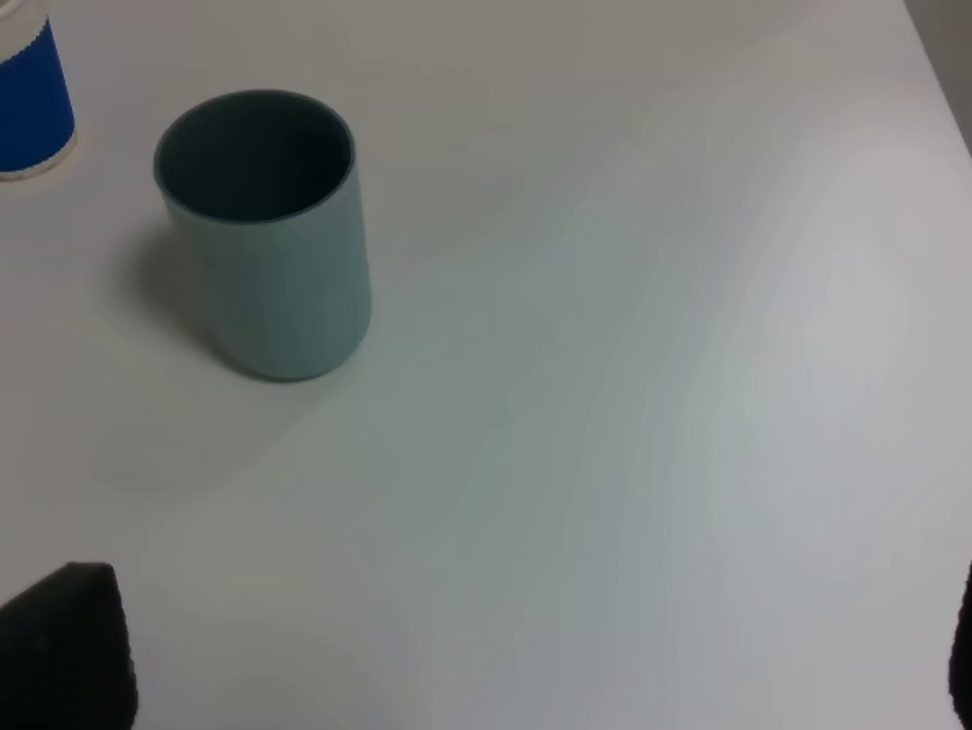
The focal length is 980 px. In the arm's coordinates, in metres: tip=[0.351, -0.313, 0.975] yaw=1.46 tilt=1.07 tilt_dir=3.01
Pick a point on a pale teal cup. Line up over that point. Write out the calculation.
Pale teal cup: at (256, 164)
Where the gripper would land: below the picture
Offset right in the picture ≈ -0.102 m
Offset up in the picture ≈ 0.262 m
Picture right, in the arm's axes = (cos(yaw), sin(yaw)) = (cos(1.46), sin(1.46)) = (0.111, 0.994)
Picture up, in the arm's axes = (-sin(yaw), cos(yaw)) = (-0.994, 0.111)
Move = offset right × picture right + offset up × picture up = -0.102 × (0.111, 0.994) + 0.262 × (-0.994, 0.111) = (-0.272, -0.072) m
Goal = tip + move = (0.351, -0.313) + (-0.272, -0.072) = (0.079, -0.385) m
Length of the move = √((-0.272)² + (-0.072)²) = 0.281 m
Already lined up (within 0.02 m)? 0.281 ≥ 0.02, so no
